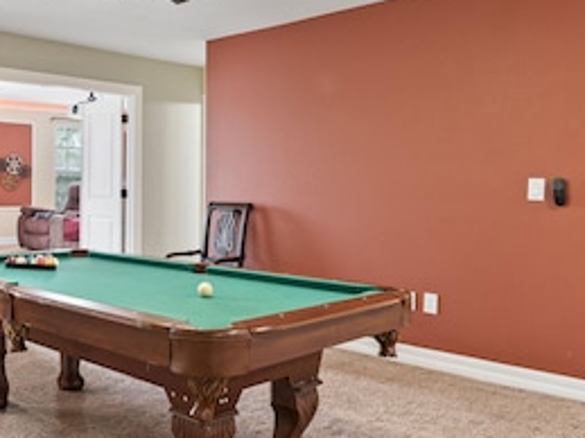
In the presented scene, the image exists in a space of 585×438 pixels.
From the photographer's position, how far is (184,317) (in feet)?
7.11

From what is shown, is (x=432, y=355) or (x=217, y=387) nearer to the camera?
(x=217, y=387)

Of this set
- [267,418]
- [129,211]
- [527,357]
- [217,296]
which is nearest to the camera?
[217,296]

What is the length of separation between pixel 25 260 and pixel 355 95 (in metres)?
2.70

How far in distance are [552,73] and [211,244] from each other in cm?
265

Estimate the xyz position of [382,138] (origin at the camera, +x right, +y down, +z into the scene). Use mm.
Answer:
(570, -560, 4792)

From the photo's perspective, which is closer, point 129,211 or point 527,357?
point 527,357

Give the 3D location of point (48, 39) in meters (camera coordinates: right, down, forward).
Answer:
(-2.08, -1.54, 5.28)

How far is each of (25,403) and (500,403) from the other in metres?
2.50

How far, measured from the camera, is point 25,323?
7.72 ft

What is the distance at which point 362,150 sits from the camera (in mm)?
4882

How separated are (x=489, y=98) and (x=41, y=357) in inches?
127

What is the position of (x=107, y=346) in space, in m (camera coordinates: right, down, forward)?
(-0.60, 0.41, 2.06)

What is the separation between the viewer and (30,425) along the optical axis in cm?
292

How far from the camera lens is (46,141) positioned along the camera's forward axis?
10.3 meters

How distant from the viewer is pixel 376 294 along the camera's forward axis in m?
2.66

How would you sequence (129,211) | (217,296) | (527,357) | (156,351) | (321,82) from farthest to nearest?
(129,211), (321,82), (527,357), (217,296), (156,351)

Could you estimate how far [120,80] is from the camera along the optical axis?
6.04 meters

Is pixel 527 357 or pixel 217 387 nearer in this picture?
pixel 217 387

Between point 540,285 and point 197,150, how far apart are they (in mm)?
3900

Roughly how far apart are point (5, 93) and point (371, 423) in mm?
7953

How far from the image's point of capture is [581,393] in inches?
162

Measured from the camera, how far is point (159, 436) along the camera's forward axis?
2.95 m
